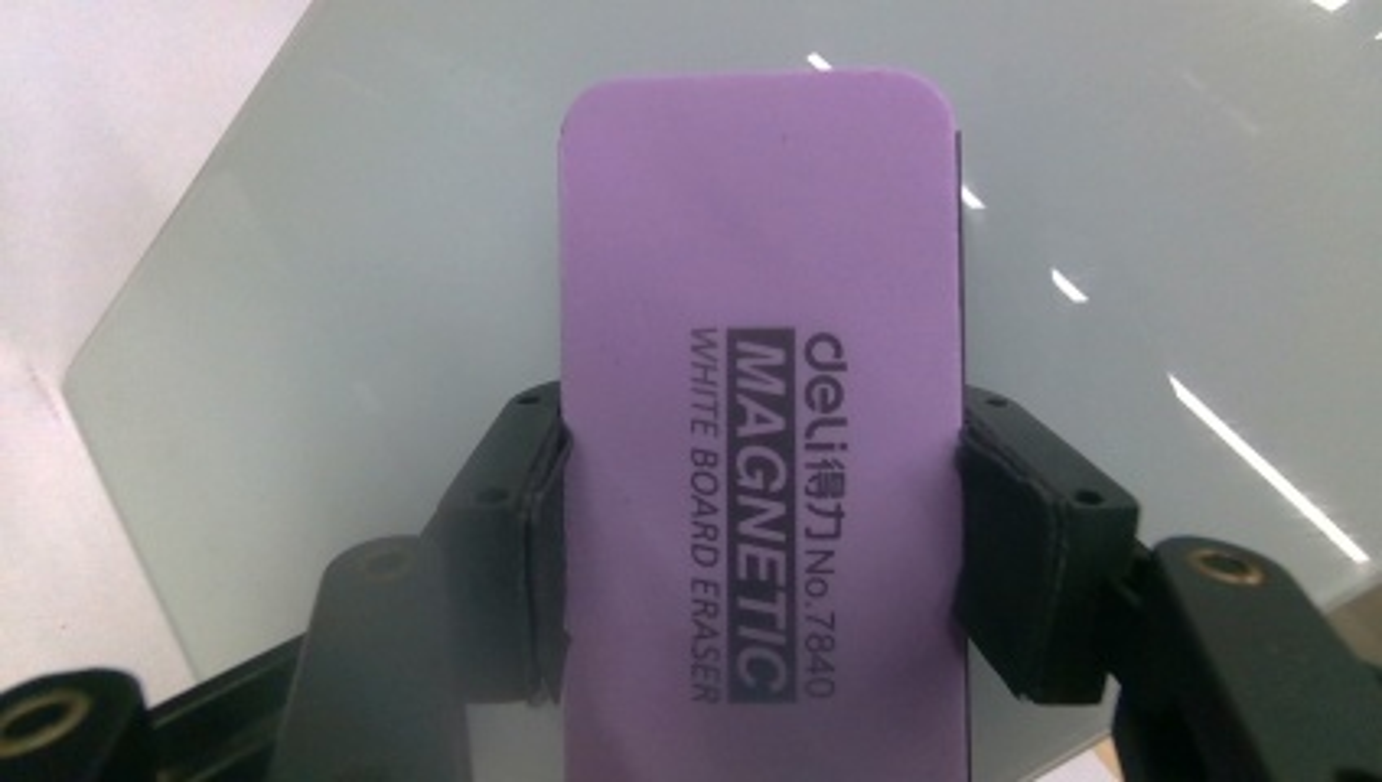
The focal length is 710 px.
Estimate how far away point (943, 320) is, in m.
0.083
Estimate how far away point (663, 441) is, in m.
0.086
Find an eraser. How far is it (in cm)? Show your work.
Position in the image: (761, 187)
Endpoints: (572, 429), (960, 426)
Size in the image = √((960 - 572)² + (429 - 426)²) = 388 px
Actual size ≈ 4.6 cm
Depth = focal length × actual size / size in the image = 710 × 4.6 / 388 = 8.4 cm
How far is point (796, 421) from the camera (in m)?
0.084
